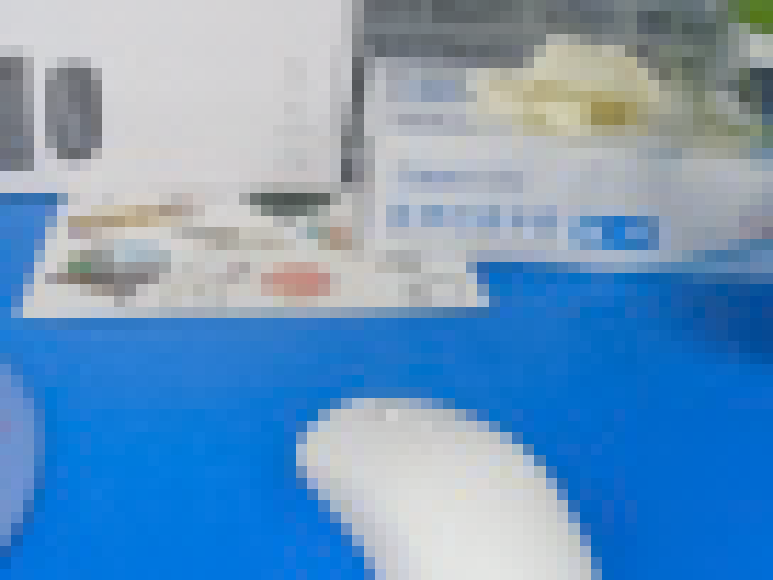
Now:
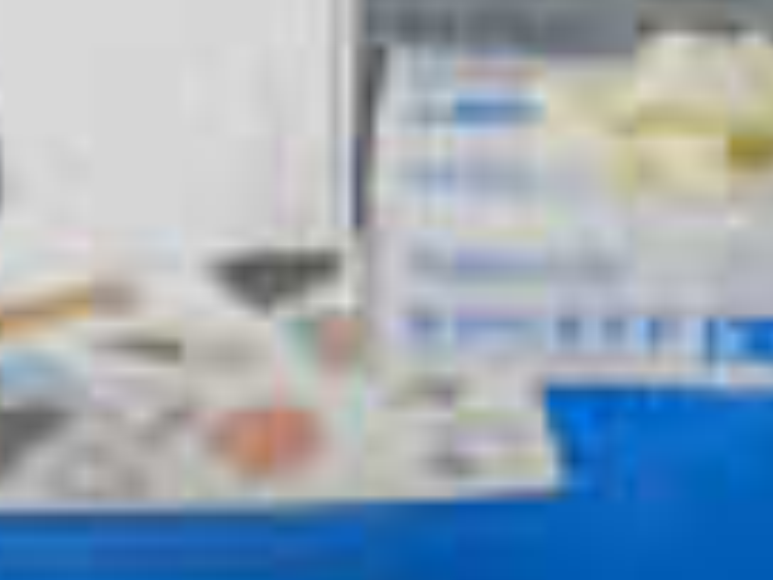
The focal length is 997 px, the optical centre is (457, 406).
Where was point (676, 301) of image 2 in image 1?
[557, 203]
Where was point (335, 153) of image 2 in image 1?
[334, 122]
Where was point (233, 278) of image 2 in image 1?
[260, 203]
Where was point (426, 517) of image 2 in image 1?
[400, 324]
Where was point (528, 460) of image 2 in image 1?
[466, 297]
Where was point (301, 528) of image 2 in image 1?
[327, 325]
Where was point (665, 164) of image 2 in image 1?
[550, 119]
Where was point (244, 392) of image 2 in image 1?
[281, 258]
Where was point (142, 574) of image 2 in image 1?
[229, 346]
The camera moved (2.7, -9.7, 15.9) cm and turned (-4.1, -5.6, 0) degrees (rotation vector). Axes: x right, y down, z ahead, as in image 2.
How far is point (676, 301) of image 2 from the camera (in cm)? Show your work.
Same point in image 1: (557, 203)
Lens distortion: small
With the camera's turn undone = (557, 203) rotated by (4.1, 5.6, 0) degrees = (659, 124)
Disparity in y = 124 - 301 = -177 px
Pixels from centre = 124 - 406 = -282 px
Depth = (focal length * move down - pixels from centre * move ahead) / disparity = (997 * (-9.7) - (-282) * 15.9) / (-177) = (-9670.9 - (-4483.8)) / (-177) = -5187.1 / (-177) = 29.3 cm
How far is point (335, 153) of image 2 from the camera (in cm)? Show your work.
Same point in image 1: (334, 122)
Lens distortion: too large to triangulate
Depth by eye: about 33.4 cm
